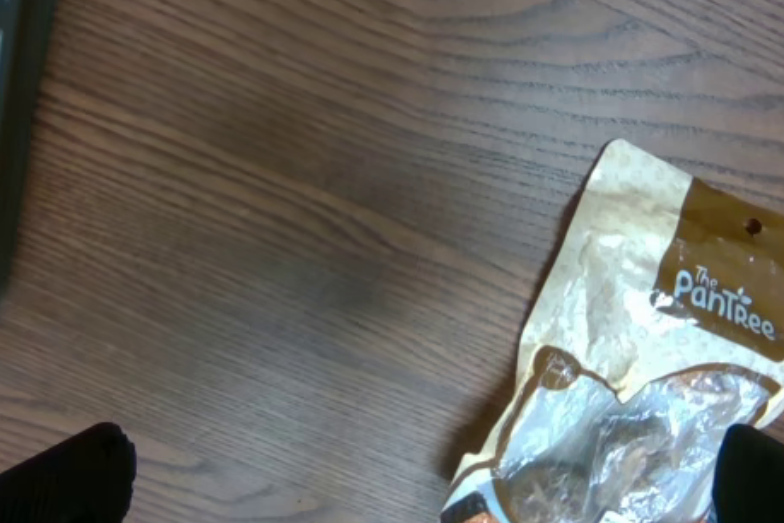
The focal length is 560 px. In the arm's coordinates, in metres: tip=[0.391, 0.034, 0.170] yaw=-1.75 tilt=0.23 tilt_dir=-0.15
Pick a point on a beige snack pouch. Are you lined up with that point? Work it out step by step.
Beige snack pouch: at (707, 303)
Going straight down, the gripper lands at: (418, 248)
Error right in the picture ≈ 0.128 m
Error up in the picture ≈ -0.017 m
Picture right, in the arm's axes = (cos(yaw), sin(yaw)) = (cos(-1.75), sin(-1.75)) = (-0.178, -0.984)
Picture up, in the arm's axes = (-sin(yaw), cos(yaw)) = (0.984, -0.178)
Move = error right * picture right + error up * picture up = 0.128 * (-0.178, -0.984) + (-0.017) * (0.984, -0.178) = (-0.040, -0.123) m
New position = tip + move = (0.391, 0.034) + (-0.040, -0.123) = (0.351, -0.089) m
Length of the move = sqrt((-0.040)^2 + (-0.123)^2) = 0.129 m
Lined up (within 0.02 m)? 0.129 >= 0.02, so no
